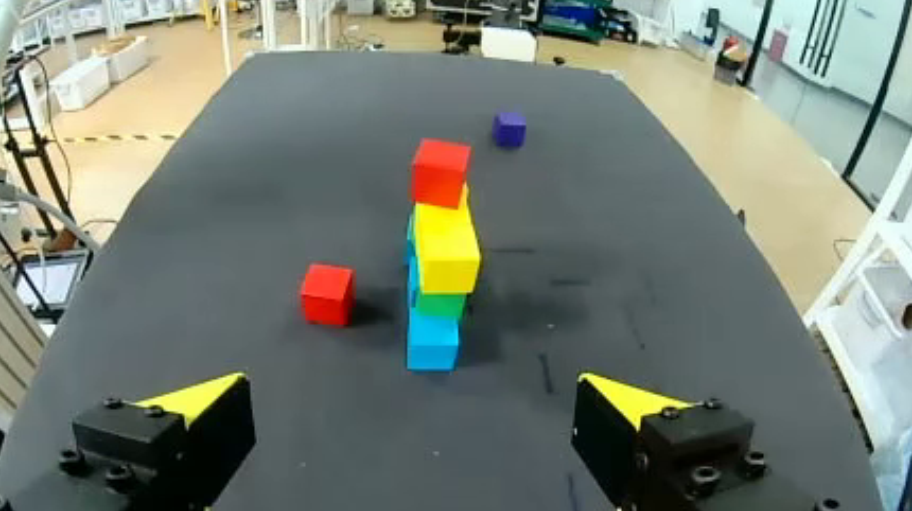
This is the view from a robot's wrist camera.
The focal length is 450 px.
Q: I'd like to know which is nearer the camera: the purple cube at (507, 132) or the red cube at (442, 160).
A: red cube
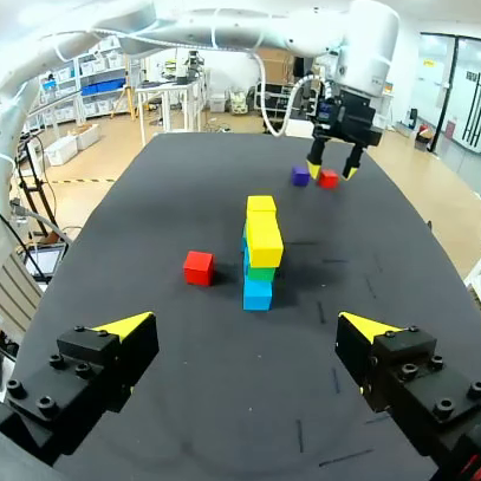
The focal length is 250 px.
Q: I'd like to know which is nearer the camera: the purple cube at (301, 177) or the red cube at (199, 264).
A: red cube
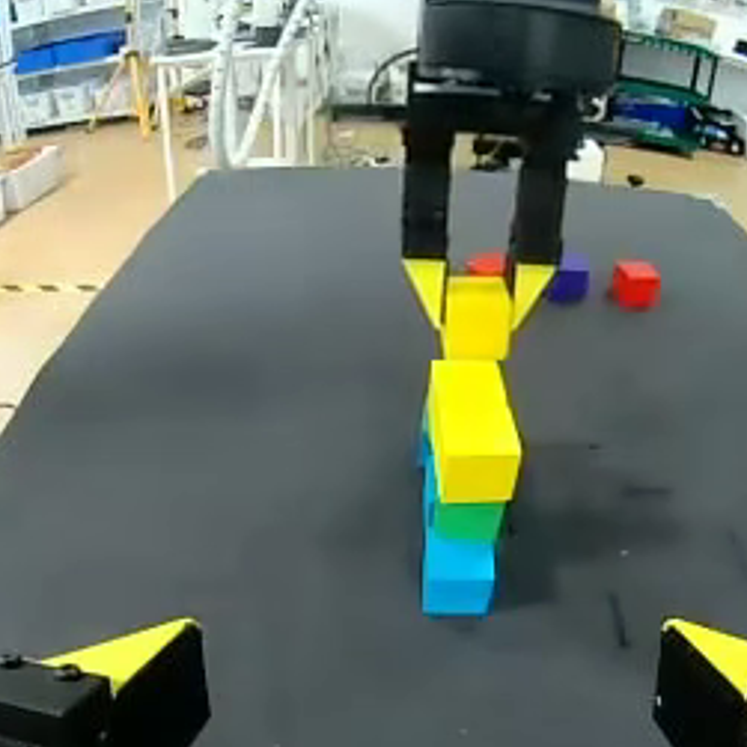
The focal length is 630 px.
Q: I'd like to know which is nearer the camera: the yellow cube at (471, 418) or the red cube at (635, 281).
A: yellow cube
